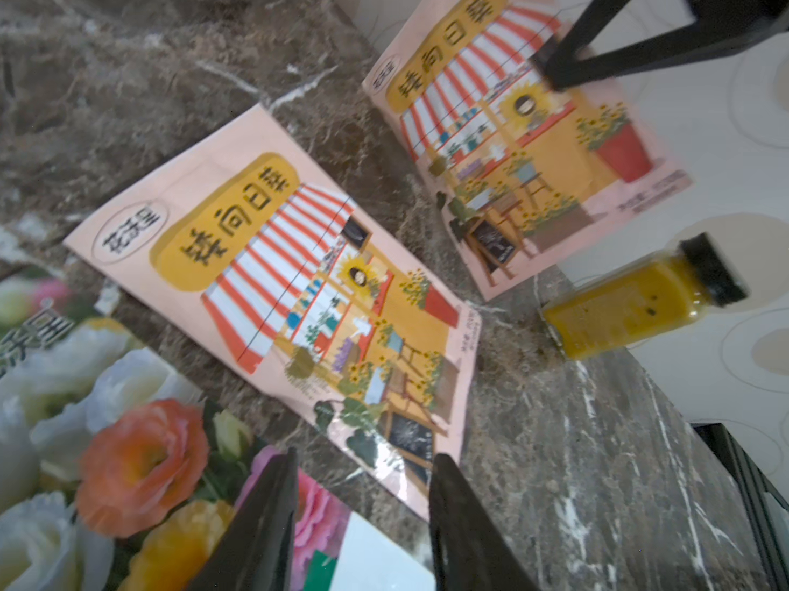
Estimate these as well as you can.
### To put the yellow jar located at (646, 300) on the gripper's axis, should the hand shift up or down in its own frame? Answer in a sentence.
To aim directly at the yellow jar located at (646, 300), the end effector must shift, in its own frame, down.

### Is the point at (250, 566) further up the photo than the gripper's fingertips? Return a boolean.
False.

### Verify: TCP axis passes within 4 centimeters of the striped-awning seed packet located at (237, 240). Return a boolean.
False

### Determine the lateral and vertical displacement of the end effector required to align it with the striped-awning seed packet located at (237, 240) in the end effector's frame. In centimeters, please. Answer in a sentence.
The sideways and vertical offset from the gripper's axis to the striped-awning seed packet located at (237, 240) is 5.1 centimeters left and 2.9 centimeters up.

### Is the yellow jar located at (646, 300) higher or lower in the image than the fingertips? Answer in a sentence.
In the image, the yellow jar located at (646, 300) appears higher than the fingertips.

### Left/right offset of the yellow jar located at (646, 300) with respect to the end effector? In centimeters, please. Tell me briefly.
From here, 18.0 centimeters right.

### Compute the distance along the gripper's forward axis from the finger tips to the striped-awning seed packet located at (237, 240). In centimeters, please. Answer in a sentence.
The striped-awning seed packet located at (237, 240) is 7.8 centimeters ahead.

